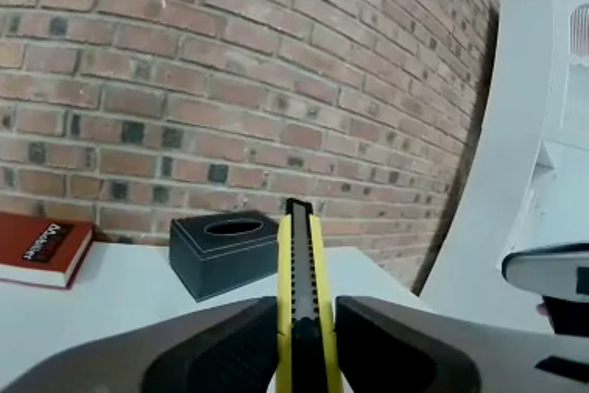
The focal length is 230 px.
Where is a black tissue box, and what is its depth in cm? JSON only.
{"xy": [225, 248], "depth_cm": 34.1}
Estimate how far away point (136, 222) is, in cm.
42.0
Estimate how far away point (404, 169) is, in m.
0.732
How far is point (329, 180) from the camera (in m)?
0.608
